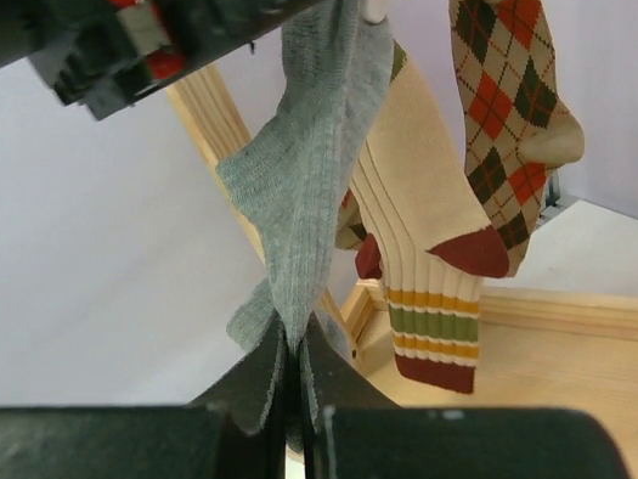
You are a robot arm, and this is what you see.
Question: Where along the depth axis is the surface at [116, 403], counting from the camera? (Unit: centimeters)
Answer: The surface at [116, 403] sits about 54.5 cm away.

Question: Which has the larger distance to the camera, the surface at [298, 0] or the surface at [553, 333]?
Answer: The surface at [553, 333] is deeper.

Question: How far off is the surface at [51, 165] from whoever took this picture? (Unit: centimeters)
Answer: Depth: 42.3 cm.

